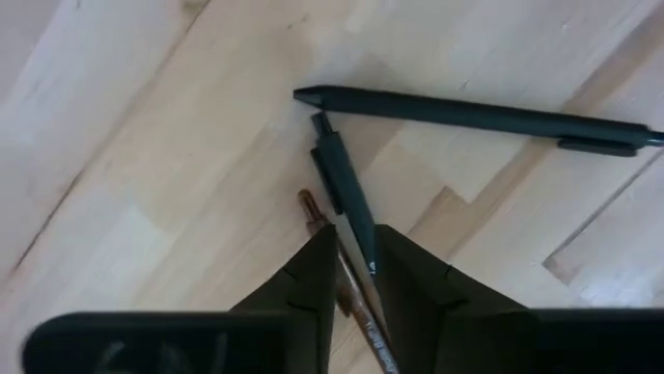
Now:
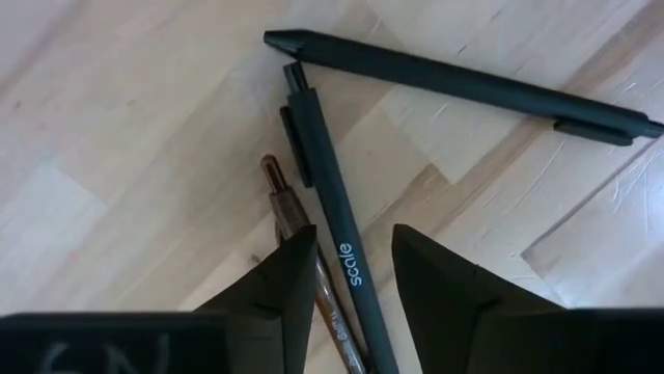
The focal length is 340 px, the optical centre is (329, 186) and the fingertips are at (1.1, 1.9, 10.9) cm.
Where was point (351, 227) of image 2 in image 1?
[374, 245]
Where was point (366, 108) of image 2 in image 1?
[384, 143]
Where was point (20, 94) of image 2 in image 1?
[108, 157]
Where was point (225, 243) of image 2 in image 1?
[272, 265]
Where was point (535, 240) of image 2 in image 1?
[556, 249]
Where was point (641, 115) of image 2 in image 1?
[643, 127]
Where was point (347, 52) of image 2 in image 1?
[361, 100]
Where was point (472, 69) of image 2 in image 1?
[472, 101]
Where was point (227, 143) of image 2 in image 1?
[269, 183]
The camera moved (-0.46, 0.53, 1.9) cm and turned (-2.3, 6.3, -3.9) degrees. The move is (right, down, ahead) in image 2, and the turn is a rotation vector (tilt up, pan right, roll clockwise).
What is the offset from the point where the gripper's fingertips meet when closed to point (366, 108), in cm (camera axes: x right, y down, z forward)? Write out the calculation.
In image 1: (384, 143)
Lens distortion: small
Without the rotation = (384, 143) rotated by (2.3, -6.3, 3.9) degrees = (350, 132)
Disparity in y = 132 - 108 = 24 px
Pixels from centre = 132 - 186 = -54 px
Depth = (focal length * move down - pixels from centre * move ahead) / disparity = (340 * 0.53 - (-54) * 1.9) / 24 = (180.2 - (-102.6)) / 24 = 282.8 / 24 = 11.8 cm
Right of the camera = (x - centre x) * depth / focal length = (366 - 329) * 11.8 / 340 = 1.3 cm
Down from the camera = (y - centre y) * depth / focal length = (108 - 186) * 11.8 / 340 = -2.7 cm
Offset = (right, down, depth) - fingertips = (1.3, -2.7, 11.8) - (1.1, 1.9, 10.9) = (0.2, -4.6, 0.9) cm
Between the fingers? no
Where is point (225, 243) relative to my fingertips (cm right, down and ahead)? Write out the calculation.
In image 1: (272, 265)
Lens distortion: small
Without the rotation = (272, 265) rotated by (2.3, -6.3, 3.9) degrees = (228, 247)
Disparity in y = 247 - 243 = 4 px, too small to triangulate
Depth: about 12.3 cm
Right of the camera = (x - centre x) * depth / focal length = (225 - 329) * 12.3 / 340 = -3.8 cm
Down from the camera = (y - centre y) * depth / focal length = (243 - 186) * 12.3 / 340 = 2.1 cm
Offset = (right, down, depth) - fingertips = (-3.8, 2.1, 12.3) - (1.1, 1.9, 10.9) = (-4.9, 0.2, 1.4) cm
Between the fingers? maybe
